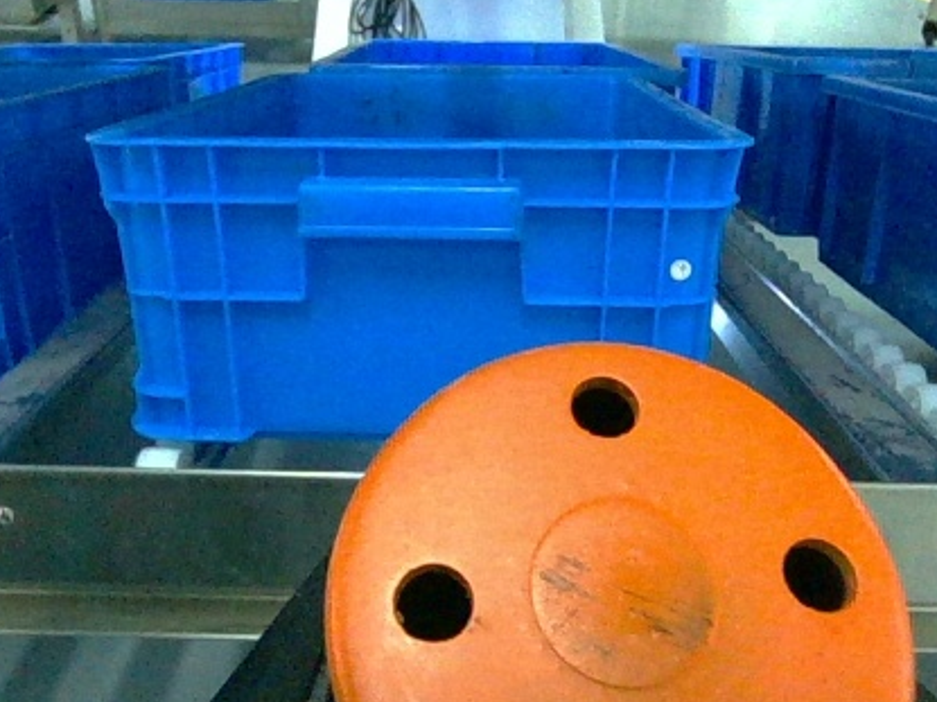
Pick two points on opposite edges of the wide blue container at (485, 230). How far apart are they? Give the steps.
Actual size ≈ 29.7 cm
Endpoints: (130, 287), (732, 192)
Size in pixels = √((732 - 130)² + (287 - 192)²) = 609 px
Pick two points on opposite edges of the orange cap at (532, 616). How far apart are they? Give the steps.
Actual size ≈ 4.3 cm
Endpoints: (328, 616), (906, 616)
Size in pixels = 906 - 328 = 578 px
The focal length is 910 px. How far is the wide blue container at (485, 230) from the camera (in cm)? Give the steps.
Depth = focal length × actual size / size in pixels = 910 × 29.7 / 609 = 44.4 cm
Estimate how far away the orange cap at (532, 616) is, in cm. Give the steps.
Depth = focal length × actual size / size in pixels = 910 × 4.3 / 578 = 6.8 cm
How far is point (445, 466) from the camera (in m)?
0.069
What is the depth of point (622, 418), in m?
0.073
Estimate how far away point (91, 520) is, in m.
0.430
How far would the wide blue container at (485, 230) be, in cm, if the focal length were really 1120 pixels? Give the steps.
Depth = focal length × actual size / size in pixels = 1120 × 29.7 / 609 = 54.6 cm
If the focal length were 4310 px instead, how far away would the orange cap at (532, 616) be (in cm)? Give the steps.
Depth = focal length × actual size / size in pixels = 4310 × 4.3 / 578 = 32.1 cm
